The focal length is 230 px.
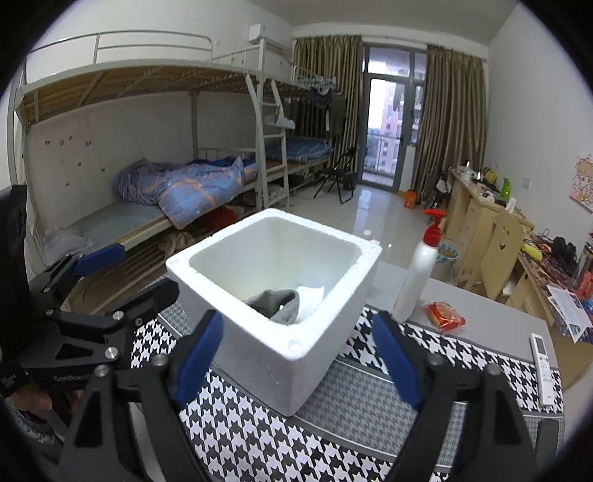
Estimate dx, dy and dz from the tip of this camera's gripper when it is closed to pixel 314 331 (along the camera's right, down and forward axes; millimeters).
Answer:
(11, 18, 19)

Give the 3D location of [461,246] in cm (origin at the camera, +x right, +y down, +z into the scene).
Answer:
(138.2, -5.2, 153.3)

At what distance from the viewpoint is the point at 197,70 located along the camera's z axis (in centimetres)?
111.3

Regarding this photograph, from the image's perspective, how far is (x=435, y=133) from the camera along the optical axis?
2537 mm

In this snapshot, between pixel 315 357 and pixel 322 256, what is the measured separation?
0.141m

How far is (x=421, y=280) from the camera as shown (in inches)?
11.72

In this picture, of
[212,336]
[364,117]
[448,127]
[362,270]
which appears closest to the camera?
[212,336]

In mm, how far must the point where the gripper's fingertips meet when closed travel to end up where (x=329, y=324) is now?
38

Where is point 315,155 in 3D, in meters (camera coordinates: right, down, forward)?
(0.274, -1.365, 3.016)

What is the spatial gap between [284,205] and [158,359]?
2545 millimetres

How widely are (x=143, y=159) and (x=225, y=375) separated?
2164mm

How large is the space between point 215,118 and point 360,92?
222.5 centimetres

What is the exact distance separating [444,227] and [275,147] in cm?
247.1

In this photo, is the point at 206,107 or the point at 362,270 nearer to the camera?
the point at 362,270

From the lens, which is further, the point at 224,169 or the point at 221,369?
the point at 224,169

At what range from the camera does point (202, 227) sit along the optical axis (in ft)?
5.929

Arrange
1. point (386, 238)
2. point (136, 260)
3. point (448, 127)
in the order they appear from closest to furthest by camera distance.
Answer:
point (136, 260), point (386, 238), point (448, 127)

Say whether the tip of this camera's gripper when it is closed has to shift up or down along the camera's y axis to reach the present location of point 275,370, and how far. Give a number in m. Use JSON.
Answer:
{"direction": "down", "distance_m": 0.050}

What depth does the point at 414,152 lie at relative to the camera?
2.945 metres

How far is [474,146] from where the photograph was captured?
2272 millimetres

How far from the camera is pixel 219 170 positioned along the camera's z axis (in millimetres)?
1522

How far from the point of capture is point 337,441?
7.37 inches

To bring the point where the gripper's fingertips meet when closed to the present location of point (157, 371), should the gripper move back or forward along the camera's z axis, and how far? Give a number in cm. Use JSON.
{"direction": "back", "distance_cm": 6.7}

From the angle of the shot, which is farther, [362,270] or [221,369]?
[221,369]

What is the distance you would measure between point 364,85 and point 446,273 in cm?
313.6

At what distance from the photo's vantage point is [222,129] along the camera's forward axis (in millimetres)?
2455

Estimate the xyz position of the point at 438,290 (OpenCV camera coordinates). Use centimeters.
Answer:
(30.2, 8.1, 41.0)
